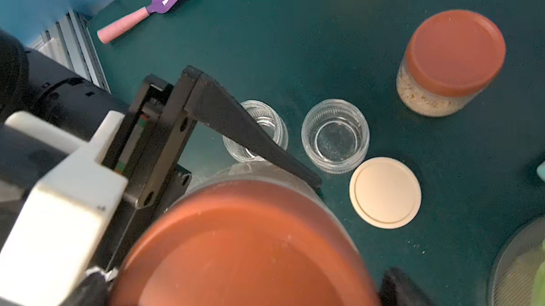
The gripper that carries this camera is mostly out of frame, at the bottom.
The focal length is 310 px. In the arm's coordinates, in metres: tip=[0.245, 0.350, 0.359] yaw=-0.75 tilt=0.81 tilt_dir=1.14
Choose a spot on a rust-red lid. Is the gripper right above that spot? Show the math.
Rust-red lid: at (236, 277)
Going straight down, the gripper lands at: (236, 291)
Gap right in the image ~ 0.007 m
Gap up in the image ~ 0.008 m
Image right, in the arm's axes = (cos(yaw), sin(yaw)) = (cos(-0.75), sin(-0.75)) = (0.732, -0.682)
Image up, in the arm's axes = (-sin(yaw), cos(yaw)) = (0.682, 0.732)
Move = gap right * image right + gap up * image up = 0.007 * (0.732, -0.682) + 0.008 * (0.682, 0.732) = (0.011, 0.001) m
Target = tip + move = (0.245, 0.350) + (0.011, 0.001) = (0.256, 0.351) m
Length of the move = sqrt(0.011**2 + 0.001**2) = 0.011 m
Lined up (within 0.02 m)? 0.011 < 0.02, so yes
